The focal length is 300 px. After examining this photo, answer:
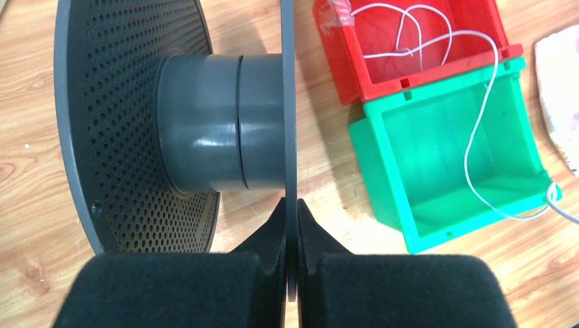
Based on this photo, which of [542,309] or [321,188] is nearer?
[321,188]

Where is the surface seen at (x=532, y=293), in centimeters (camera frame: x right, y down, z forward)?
(26.6, 14.1, 32.6)

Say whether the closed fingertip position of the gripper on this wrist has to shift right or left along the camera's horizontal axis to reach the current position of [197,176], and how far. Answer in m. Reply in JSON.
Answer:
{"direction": "left", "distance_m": 0.051}

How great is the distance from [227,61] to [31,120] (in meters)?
0.224

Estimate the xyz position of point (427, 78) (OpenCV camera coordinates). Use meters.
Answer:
(0.101, -0.067, 0.223)

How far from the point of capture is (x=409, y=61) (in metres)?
0.304

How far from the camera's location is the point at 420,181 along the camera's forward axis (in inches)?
12.04

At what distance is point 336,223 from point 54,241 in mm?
260

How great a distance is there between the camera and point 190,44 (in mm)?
187

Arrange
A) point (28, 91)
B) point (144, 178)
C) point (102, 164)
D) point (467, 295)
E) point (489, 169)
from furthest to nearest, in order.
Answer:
1. point (489, 169)
2. point (28, 91)
3. point (144, 178)
4. point (102, 164)
5. point (467, 295)

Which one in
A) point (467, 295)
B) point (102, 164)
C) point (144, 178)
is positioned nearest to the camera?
point (467, 295)

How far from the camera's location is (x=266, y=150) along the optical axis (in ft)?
0.490

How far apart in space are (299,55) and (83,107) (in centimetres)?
22.4

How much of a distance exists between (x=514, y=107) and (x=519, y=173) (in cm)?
6.6

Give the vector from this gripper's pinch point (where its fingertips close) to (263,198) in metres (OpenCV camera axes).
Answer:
(-0.030, 0.012, 0.137)

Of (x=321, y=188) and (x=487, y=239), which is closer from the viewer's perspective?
(x=321, y=188)

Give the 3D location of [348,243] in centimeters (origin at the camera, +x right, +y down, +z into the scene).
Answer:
(5.4, 7.7, 29.7)

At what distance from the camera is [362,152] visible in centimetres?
27.6

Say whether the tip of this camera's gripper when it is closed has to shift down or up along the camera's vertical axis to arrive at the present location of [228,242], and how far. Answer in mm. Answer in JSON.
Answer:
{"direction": "down", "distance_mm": 53}

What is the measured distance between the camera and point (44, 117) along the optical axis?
260 millimetres

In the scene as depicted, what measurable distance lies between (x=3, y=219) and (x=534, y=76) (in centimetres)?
54.8

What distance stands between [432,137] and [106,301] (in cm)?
32.5

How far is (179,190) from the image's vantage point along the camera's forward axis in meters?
0.166

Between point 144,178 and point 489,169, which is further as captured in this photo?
point 489,169

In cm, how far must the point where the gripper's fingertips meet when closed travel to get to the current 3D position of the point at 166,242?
7.1

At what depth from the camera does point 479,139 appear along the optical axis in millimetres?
313

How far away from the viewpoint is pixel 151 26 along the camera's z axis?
0.470ft
